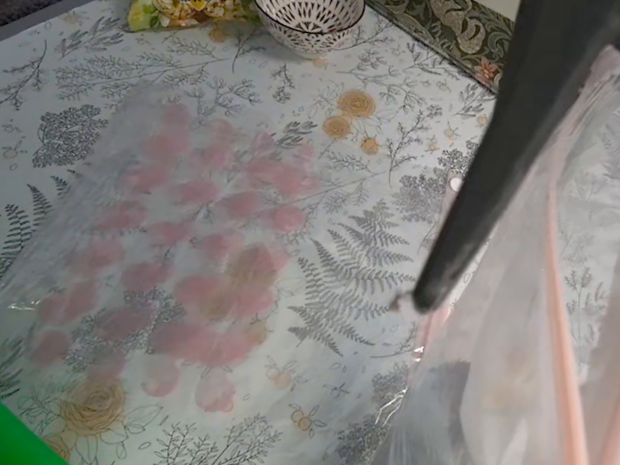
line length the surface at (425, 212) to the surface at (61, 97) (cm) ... 34.7
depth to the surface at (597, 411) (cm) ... 9.3
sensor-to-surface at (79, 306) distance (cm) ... 48.6
